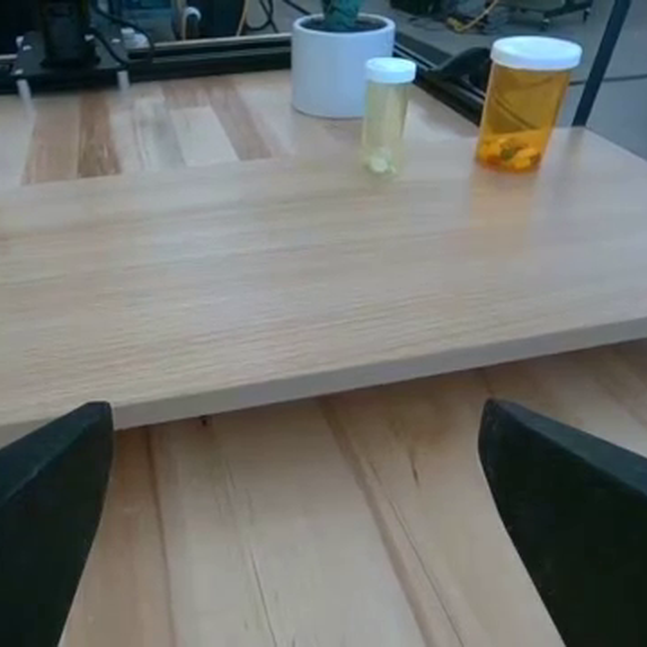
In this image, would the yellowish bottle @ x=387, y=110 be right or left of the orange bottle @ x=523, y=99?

left

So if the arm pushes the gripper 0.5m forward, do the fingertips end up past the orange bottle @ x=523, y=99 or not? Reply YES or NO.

YES

